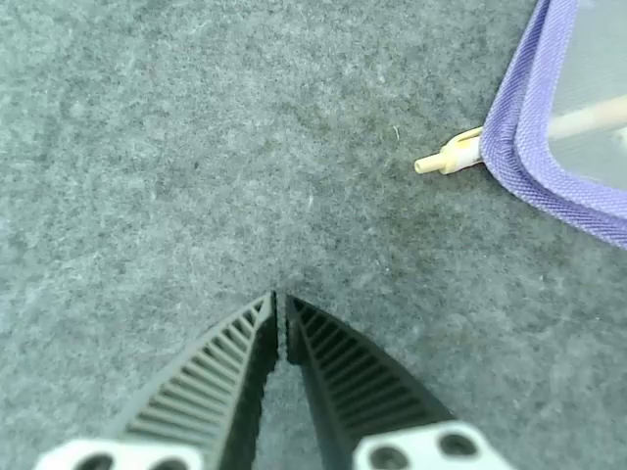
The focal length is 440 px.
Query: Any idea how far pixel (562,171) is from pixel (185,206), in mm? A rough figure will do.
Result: 128
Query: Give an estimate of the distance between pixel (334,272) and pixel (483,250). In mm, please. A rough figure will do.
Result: 58
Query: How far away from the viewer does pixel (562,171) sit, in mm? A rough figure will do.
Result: 152
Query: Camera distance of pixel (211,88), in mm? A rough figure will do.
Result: 157
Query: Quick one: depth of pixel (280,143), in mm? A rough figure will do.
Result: 158
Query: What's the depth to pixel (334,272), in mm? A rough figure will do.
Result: 152
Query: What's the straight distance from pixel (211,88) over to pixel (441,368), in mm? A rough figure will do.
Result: 127
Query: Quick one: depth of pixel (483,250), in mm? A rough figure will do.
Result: 164
